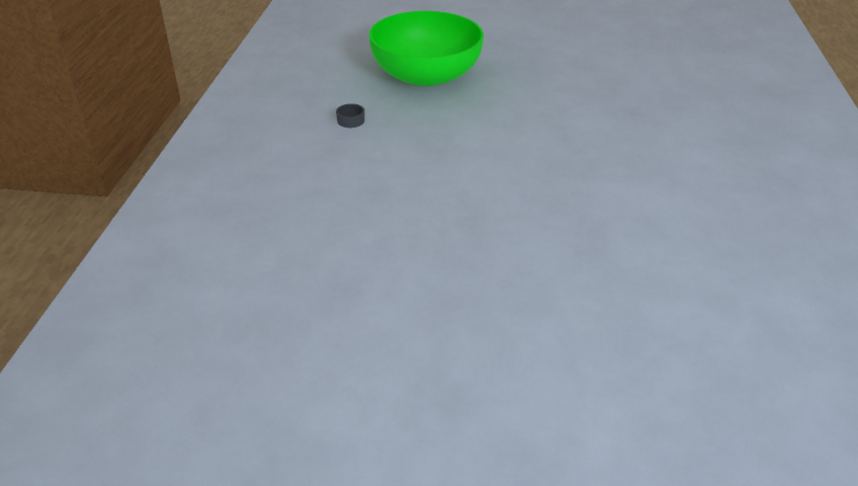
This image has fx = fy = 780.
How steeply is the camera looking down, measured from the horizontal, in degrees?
39 deg.
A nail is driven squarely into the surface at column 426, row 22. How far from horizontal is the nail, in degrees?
10 deg.
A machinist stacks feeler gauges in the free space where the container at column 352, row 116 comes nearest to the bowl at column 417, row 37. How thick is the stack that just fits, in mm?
61 mm.
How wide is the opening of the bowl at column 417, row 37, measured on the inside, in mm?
124 mm.
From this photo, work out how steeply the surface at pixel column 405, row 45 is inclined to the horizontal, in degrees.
47 deg.
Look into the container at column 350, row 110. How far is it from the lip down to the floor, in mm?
9 mm.
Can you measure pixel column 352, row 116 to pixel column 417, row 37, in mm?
187 mm.
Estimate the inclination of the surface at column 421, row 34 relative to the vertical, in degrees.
31 deg.
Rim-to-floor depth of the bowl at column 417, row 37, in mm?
50 mm.
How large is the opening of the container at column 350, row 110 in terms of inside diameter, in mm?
26 mm.
